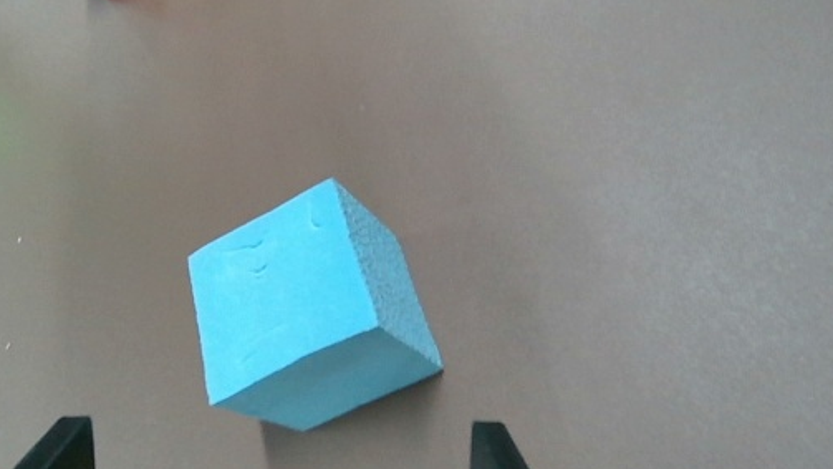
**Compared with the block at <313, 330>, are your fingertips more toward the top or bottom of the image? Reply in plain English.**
The fingertips are nearer the bottom of the image than the block at <313, 330>.

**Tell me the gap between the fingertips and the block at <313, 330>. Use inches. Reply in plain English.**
1.5 inches, roughly.

